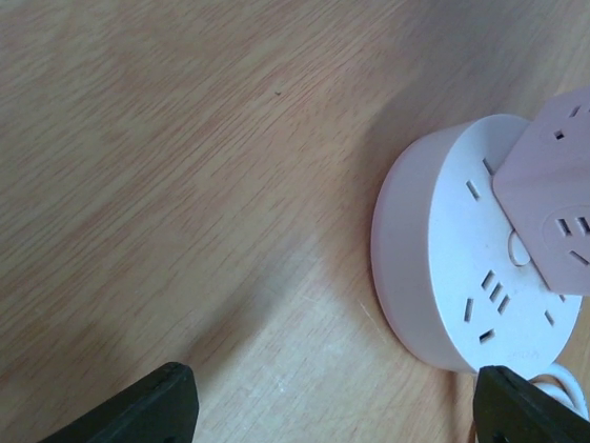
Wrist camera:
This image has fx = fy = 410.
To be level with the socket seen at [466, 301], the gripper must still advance 4.4 centimetres.
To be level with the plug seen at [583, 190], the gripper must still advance 4.7 centimetres.
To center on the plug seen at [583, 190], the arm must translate right.
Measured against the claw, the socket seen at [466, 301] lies right.
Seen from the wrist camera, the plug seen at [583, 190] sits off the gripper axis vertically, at 3.2 centimetres up.
